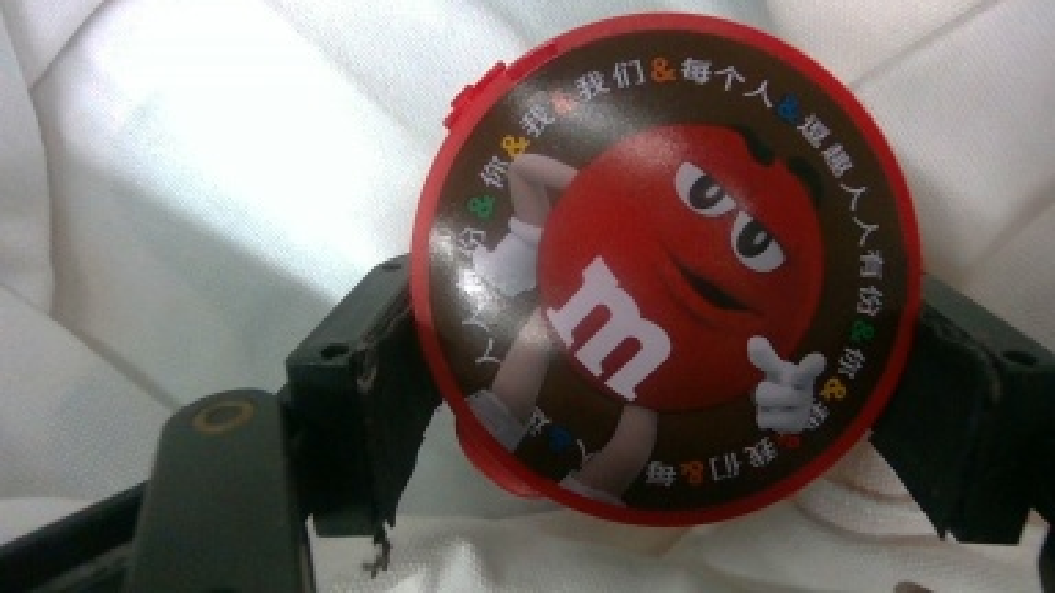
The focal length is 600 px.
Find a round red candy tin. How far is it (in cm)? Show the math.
Location: (668, 267)
Endpoints: (666, 15), (666, 522)
Span in the image = 522 - 15 = 507 px
Actual span: about 6.7 cm
Distance from the camera = focal length * actual span / span in the image = 600 * 6.7 / 507 = 7.9 cm
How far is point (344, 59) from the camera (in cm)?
14.3
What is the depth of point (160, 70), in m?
0.141
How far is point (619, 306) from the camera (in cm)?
7.9
